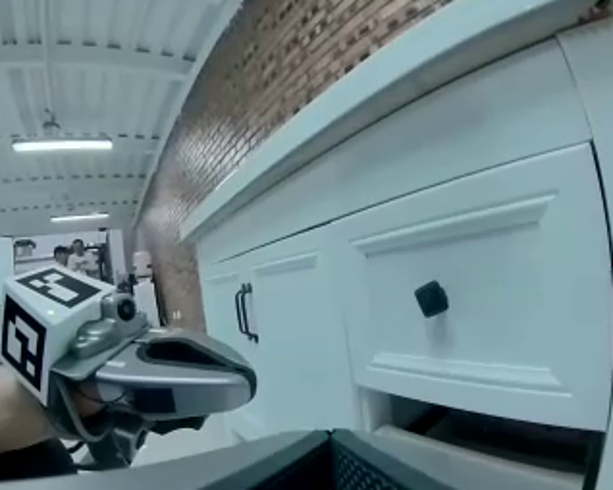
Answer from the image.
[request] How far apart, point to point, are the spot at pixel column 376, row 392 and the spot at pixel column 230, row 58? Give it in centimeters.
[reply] 216.4 cm
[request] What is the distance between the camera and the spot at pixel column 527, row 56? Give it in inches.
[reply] 7.3 in
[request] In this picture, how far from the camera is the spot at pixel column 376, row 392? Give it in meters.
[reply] 0.363 m
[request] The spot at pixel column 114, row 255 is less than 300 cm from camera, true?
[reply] no
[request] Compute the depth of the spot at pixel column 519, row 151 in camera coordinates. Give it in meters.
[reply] 0.199 m
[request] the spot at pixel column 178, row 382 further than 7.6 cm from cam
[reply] yes
